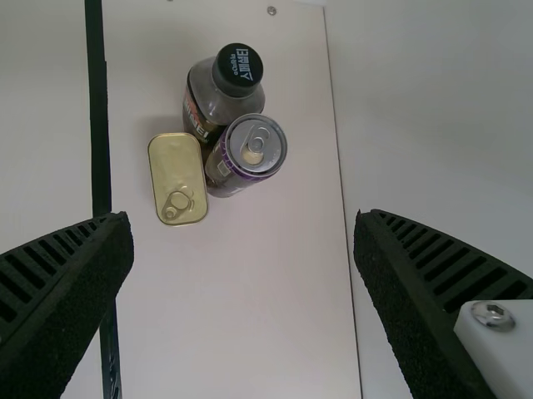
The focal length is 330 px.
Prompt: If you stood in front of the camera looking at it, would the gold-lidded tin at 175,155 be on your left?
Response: no

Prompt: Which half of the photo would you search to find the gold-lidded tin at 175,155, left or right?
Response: left

